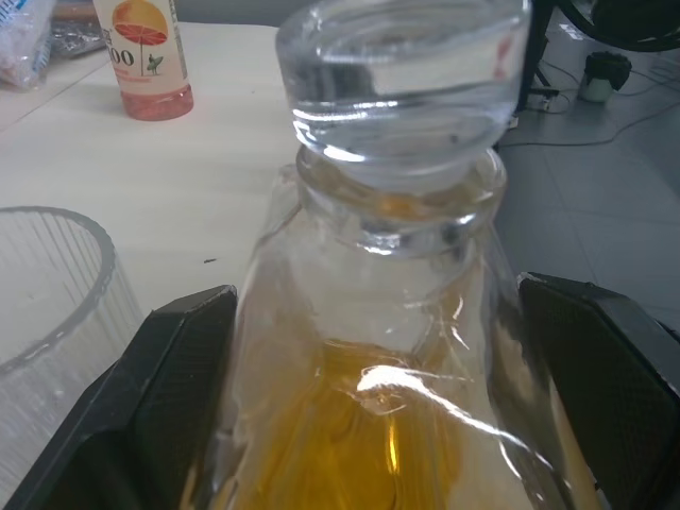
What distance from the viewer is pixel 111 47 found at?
1.112 feet

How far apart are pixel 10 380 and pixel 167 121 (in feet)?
1.099

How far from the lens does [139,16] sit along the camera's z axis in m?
0.323

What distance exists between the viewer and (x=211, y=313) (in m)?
0.080

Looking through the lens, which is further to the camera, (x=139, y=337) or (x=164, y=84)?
(x=164, y=84)

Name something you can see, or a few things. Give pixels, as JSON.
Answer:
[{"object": "clear glass stopper", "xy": [403, 75]}]

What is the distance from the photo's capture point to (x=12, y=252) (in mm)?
124

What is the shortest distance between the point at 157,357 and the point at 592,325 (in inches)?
2.80

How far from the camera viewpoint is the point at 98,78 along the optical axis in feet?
1.435

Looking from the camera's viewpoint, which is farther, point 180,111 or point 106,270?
point 180,111

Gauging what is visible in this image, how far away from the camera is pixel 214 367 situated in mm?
76

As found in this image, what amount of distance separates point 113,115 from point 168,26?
0.314ft

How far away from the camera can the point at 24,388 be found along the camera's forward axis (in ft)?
0.279

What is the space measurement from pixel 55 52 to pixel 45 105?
0.378 feet

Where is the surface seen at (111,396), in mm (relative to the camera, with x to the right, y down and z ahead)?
(-32, 20, 58)

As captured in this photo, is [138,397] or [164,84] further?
[164,84]

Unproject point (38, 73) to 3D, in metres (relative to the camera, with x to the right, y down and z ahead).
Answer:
(-0.303, -0.181, 0.415)

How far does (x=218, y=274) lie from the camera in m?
0.222
